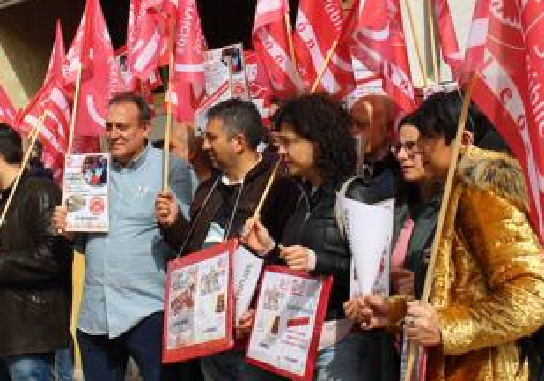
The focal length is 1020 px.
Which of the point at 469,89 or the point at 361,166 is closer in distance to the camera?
the point at 469,89

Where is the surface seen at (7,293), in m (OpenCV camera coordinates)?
(-1.24, 0.49, 4.74)

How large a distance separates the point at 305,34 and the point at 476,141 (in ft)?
6.38

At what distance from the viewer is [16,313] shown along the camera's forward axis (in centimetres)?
471

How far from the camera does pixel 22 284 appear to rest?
4.74 metres

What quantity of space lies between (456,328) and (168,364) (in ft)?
6.56

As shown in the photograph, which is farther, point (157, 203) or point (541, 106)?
point (157, 203)

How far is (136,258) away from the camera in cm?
461

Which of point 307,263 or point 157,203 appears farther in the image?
point 157,203

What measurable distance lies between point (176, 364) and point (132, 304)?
0.38 m

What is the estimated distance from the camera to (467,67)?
10.4 feet

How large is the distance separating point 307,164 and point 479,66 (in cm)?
101

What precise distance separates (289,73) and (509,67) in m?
2.71

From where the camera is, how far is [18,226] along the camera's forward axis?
482 cm

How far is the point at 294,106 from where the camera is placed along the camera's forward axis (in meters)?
4.02

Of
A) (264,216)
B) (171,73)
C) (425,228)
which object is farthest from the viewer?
(171,73)

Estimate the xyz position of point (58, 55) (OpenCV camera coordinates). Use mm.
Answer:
(-1366, -862, 6401)

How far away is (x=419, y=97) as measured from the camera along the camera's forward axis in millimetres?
5558

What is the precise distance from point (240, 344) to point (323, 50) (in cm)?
212

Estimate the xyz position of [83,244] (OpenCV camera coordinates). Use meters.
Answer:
(-0.88, 0.25, 4.74)

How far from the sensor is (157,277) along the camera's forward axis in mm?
4629

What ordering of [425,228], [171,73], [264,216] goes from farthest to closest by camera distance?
[171,73] > [264,216] > [425,228]

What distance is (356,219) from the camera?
11.0 ft
